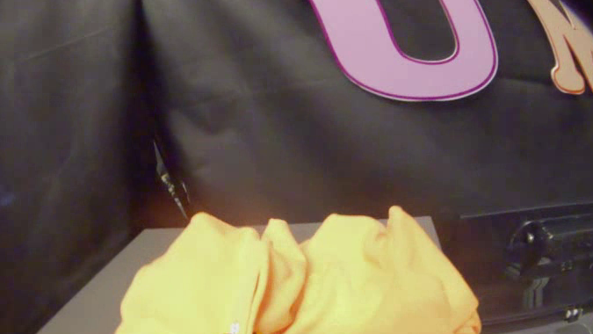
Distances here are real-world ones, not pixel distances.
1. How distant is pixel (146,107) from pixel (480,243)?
Around 70 centimetres, point to point.
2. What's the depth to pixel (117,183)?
Estimated at 40 centimetres.
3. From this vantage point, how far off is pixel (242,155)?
It's about 53 centimetres away.
